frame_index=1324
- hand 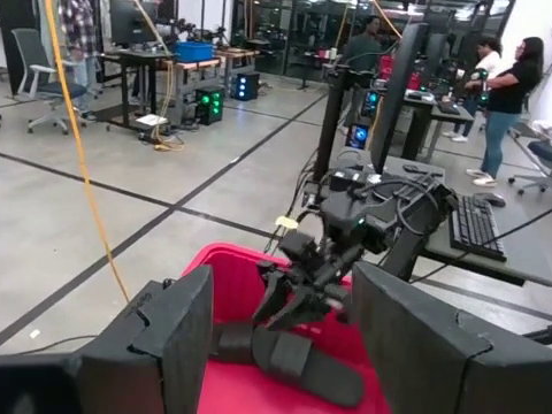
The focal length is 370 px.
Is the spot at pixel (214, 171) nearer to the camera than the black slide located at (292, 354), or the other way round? The black slide located at (292, 354).
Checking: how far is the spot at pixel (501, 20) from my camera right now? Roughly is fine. Approx. 4.9 meters.
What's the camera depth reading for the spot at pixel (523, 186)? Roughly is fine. Approx. 4.2 meters.
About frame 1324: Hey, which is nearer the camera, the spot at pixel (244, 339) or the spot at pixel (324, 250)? The spot at pixel (324, 250).
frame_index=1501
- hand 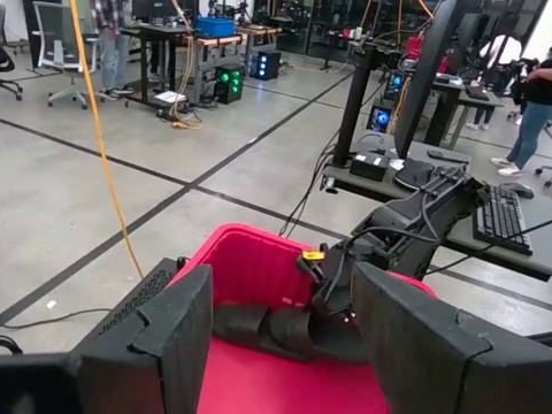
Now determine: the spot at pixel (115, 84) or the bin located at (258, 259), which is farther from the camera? The spot at pixel (115, 84).
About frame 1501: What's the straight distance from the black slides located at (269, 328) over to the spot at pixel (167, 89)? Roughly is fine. Approx. 4.5 meters.
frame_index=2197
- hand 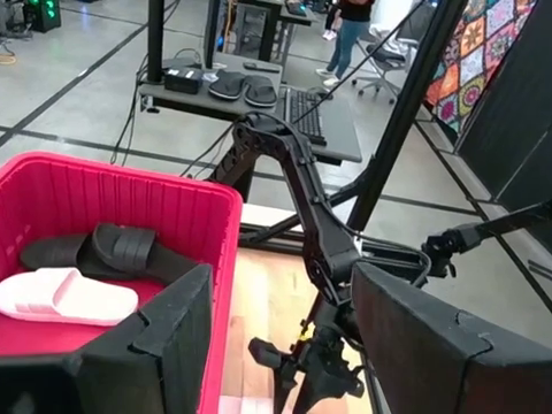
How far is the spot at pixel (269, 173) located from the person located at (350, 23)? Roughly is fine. Approx. 2.3 meters.
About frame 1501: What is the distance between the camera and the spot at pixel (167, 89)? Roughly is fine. Approx. 4.6 meters.
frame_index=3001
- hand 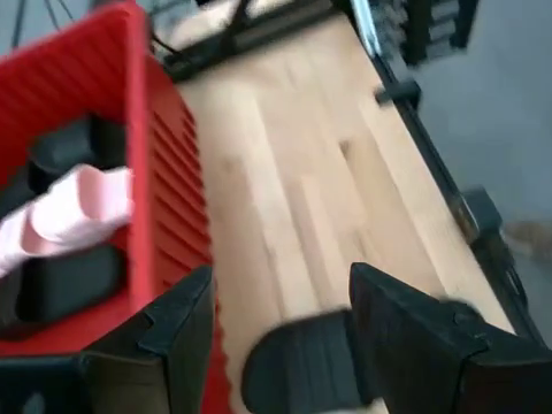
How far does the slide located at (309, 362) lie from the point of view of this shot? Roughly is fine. Approx. 0.4 meters.
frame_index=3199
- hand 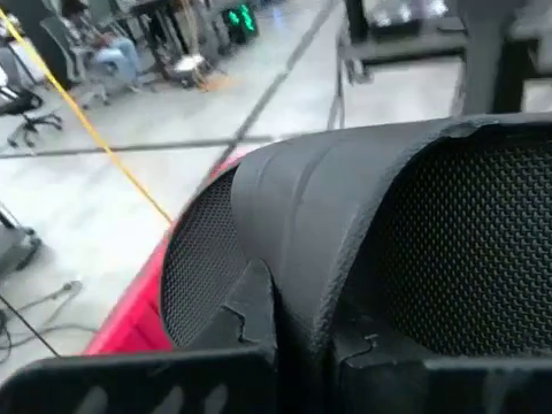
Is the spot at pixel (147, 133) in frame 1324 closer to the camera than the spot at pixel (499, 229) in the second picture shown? Nope.
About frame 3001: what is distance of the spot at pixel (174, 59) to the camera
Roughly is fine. Approx. 0.7 meters.
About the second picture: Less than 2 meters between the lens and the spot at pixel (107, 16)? Nope.
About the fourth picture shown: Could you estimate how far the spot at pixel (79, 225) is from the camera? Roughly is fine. Approx. 0.5 meters.
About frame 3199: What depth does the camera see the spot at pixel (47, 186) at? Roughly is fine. Approx. 3.2 meters.
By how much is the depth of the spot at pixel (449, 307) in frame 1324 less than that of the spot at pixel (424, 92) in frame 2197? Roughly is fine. 0.6 meters.
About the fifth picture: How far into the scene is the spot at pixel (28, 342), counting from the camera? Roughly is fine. Approx. 1.8 meters.
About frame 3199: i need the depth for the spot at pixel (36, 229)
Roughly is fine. Approx. 2.7 meters.
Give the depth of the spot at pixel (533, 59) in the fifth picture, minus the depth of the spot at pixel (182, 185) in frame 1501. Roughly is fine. -2.1 meters.
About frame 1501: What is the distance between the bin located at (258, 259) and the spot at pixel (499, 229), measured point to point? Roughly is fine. Approx. 0.8 meters.
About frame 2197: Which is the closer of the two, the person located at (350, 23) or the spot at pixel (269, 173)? The spot at pixel (269, 173).
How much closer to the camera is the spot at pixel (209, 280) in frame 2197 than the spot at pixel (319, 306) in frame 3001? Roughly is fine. 0.4 meters.
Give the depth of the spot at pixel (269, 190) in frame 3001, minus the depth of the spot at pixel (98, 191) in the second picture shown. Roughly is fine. -2.2 meters.
